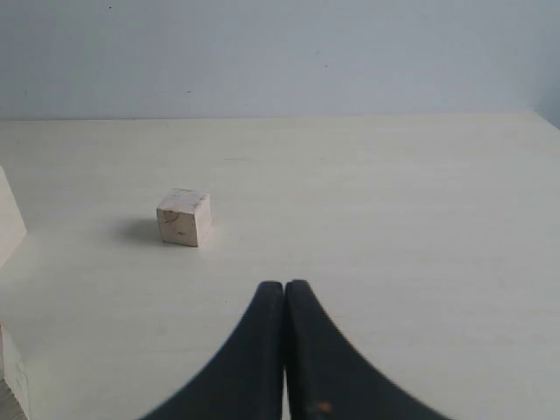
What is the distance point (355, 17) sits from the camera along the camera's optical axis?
0.59m

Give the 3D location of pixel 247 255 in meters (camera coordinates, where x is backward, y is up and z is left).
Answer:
(-0.405, -0.055, 0.029)

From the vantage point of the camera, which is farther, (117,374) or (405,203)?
(405,203)

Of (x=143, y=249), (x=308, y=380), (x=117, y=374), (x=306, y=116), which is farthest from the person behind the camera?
(x=306, y=116)

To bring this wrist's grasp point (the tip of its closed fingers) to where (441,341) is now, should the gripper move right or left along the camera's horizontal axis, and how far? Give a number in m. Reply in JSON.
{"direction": "right", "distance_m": 0.119}

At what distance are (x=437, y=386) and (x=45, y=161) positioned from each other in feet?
1.69

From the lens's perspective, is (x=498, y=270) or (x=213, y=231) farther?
(x=213, y=231)

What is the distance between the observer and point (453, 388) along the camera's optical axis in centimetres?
29.1

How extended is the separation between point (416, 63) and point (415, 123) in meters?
0.09

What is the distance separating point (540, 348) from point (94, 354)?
1.063 feet

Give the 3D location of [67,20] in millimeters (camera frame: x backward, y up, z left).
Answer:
(-582, 235, 281)

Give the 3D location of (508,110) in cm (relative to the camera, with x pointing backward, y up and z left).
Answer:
(-68.0, 13.4, -36.0)

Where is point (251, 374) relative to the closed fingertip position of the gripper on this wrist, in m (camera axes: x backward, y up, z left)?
(0.047, 0.004, 0.006)

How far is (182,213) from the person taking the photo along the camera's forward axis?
1.304ft

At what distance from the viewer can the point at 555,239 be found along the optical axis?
1.380 feet

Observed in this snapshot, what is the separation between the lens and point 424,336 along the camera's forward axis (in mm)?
326

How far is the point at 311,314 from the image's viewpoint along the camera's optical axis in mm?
95

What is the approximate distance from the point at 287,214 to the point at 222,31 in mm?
295

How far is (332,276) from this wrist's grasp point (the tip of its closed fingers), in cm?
26.6

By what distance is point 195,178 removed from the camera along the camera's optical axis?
1.715 ft

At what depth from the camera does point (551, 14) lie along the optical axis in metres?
0.60

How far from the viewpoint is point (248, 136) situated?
62.0 centimetres

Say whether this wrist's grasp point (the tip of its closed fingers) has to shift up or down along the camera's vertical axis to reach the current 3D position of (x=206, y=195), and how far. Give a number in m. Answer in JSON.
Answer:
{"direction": "up", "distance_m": 0.034}

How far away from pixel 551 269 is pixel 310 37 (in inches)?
16.20

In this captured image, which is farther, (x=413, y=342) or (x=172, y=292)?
(x=172, y=292)

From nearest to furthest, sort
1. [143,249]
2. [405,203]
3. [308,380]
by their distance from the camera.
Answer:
[308,380], [143,249], [405,203]

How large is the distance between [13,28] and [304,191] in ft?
1.49
